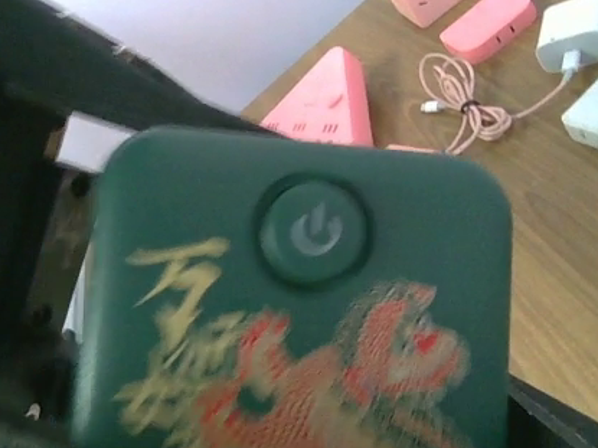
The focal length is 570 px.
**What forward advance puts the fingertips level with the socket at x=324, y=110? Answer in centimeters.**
Still 41.8 centimeters.

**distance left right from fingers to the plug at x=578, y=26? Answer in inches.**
It comes to 9.4 inches to the right.

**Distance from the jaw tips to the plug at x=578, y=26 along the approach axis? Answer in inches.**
Roughly 12.5 inches.

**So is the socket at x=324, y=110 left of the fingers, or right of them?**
Right, as far as I can tell.

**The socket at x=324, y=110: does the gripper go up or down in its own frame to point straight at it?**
Move the gripper down.

